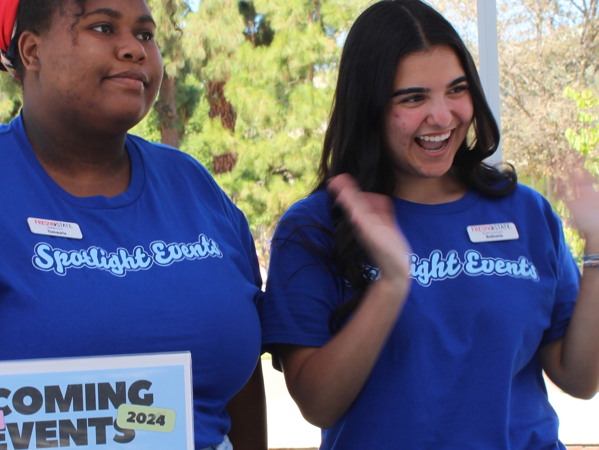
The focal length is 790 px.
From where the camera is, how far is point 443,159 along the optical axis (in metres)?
1.87

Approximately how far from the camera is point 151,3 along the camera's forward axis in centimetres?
186

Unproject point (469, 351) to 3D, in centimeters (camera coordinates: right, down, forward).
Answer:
(36, 27, 169)

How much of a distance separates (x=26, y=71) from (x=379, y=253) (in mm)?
798

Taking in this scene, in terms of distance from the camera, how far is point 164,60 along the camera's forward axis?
23.2ft

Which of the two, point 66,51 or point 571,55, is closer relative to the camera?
point 66,51

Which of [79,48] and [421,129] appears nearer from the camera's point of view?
[79,48]

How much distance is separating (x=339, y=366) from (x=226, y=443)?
276mm

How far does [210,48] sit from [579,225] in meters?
5.56

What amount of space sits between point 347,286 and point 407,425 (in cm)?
32

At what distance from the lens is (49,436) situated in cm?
109

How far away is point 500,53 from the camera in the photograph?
24.7 feet

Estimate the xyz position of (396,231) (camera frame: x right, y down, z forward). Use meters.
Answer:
(0.20, 0.01, 1.64)

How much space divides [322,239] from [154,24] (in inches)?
23.3

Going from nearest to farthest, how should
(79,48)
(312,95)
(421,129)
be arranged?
(79,48)
(421,129)
(312,95)

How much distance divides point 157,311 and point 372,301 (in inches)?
17.4

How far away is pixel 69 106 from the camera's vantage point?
4.90 ft

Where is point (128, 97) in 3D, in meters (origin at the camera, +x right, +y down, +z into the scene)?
(-0.33, -0.25, 1.52)

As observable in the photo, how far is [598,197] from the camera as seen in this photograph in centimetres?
190

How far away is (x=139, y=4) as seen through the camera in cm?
160

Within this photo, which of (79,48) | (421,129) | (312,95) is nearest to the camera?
(79,48)

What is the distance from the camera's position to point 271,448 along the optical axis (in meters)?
4.14

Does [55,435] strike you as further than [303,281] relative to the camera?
No
